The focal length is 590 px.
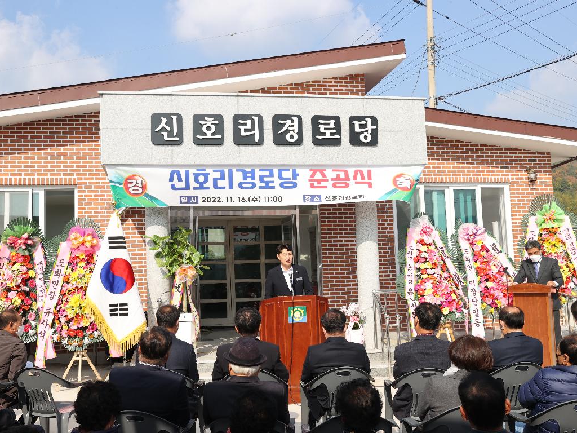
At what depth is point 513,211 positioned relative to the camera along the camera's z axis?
11.2 metres

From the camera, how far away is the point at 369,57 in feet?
33.1

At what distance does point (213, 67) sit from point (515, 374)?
6669 mm

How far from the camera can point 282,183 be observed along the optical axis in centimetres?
866

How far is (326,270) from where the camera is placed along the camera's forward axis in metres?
10.4

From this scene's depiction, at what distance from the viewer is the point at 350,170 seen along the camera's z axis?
891 cm

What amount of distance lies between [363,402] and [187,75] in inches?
294

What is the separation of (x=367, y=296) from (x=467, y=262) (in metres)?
1.66

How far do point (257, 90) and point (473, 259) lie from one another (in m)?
4.58

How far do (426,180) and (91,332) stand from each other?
251 inches

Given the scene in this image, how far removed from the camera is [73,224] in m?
8.50

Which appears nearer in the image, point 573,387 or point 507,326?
point 573,387

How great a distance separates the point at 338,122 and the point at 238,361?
5755mm

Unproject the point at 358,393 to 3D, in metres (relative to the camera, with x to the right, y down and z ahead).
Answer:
(0.34, 0.87, 2.94)

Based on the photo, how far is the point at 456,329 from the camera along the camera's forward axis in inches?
435

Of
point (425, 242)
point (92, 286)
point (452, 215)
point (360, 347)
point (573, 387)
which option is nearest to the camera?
point (573, 387)

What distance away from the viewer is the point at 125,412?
3.45m

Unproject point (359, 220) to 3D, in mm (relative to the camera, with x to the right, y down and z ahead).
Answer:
(1107, 66, 9356)

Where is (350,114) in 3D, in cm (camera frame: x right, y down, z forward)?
(93, -153, 900)

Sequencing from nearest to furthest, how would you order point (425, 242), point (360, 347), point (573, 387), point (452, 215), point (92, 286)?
point (573, 387) → point (360, 347) → point (92, 286) → point (425, 242) → point (452, 215)

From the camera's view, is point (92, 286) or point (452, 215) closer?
point (92, 286)

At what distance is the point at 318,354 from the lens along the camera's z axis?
4841 millimetres
